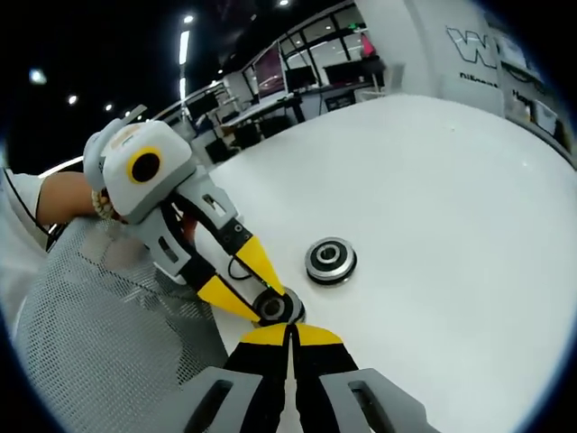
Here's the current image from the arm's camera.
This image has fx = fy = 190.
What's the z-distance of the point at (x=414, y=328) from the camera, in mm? ~101 millimetres.
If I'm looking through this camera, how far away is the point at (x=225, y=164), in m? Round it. ~0.51 metres.
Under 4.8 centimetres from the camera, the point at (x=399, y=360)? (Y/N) N.
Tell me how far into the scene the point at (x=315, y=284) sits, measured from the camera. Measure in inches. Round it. ~6 inches.
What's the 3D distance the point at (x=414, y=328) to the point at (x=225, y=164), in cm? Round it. ~56 centimetres.
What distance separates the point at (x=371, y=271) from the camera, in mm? ~148 millimetres.
